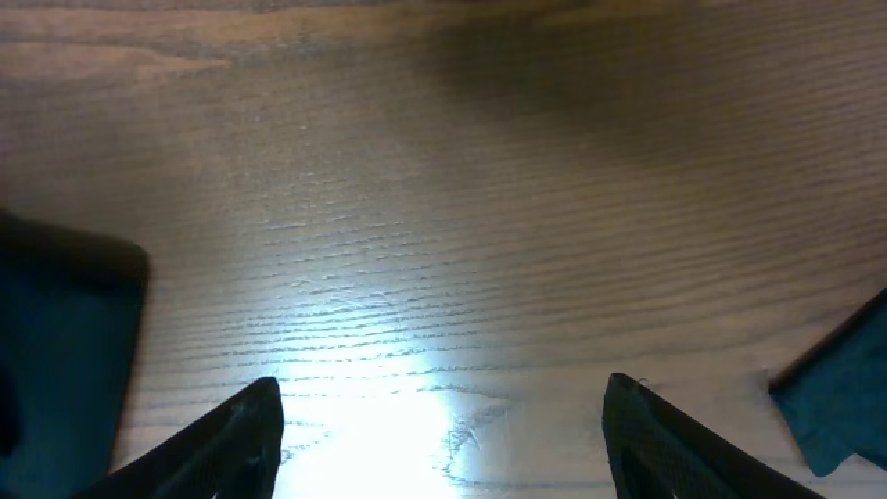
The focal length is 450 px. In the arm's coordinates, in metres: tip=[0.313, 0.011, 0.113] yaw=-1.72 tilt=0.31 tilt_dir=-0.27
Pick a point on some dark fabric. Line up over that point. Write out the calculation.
Dark fabric: at (829, 397)
Spot straight below the gripper: (430, 289)
Offset right in the picture ≈ 0.204 m
Offset up in the picture ≈ -0.056 m
Picture right, in the arm's axes = (cos(yaw), sin(yaw)) = (cos(-1.72), sin(-1.72)) = (-0.149, -0.989)
Picture up, in the arm's axes = (-sin(yaw), cos(yaw)) = (0.989, -0.149)
Move = offset right × picture right + offset up × picture up = 0.204 × (-0.149, -0.989) + (-0.056) × (0.989, -0.149) = (-0.086, -0.193) m
Goal = tip + move = (0.313, 0.011) + (-0.086, -0.193) = (0.227, -0.182) m
Distance to move = √((-0.086)² + (-0.193)²) = 0.211 m
Lined up before moving (within 0.02 m)? 0.211 ≥ 0.02, so no
